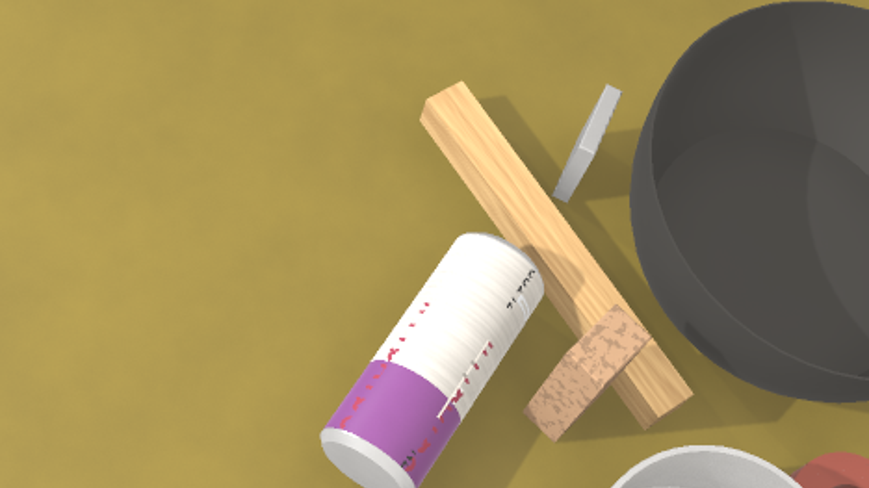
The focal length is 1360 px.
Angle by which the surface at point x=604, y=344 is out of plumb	90 deg
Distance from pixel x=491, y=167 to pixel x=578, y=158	5 centimeters
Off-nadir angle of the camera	27 deg
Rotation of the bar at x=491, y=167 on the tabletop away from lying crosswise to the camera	55 deg
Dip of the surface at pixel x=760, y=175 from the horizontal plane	0 deg
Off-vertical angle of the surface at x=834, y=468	90 deg
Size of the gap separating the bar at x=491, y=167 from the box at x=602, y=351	1 centimeter
